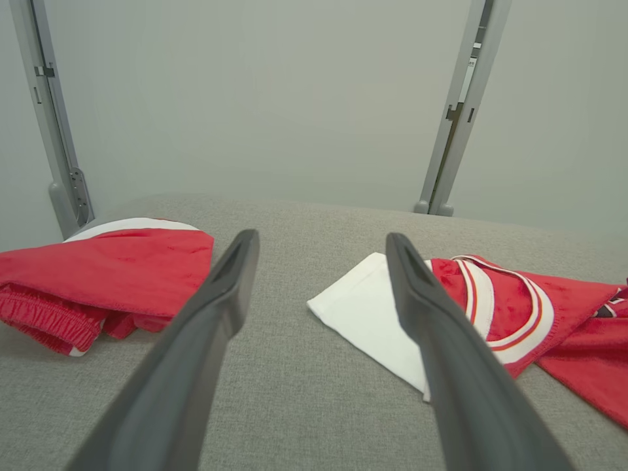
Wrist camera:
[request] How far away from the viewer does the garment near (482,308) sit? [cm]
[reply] 29cm.
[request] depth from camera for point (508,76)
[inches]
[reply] 29in.
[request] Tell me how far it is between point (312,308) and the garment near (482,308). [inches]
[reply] 6in.
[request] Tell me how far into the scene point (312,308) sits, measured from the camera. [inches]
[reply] 12in.
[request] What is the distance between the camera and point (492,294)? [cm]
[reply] 30cm.
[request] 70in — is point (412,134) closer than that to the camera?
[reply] Yes.
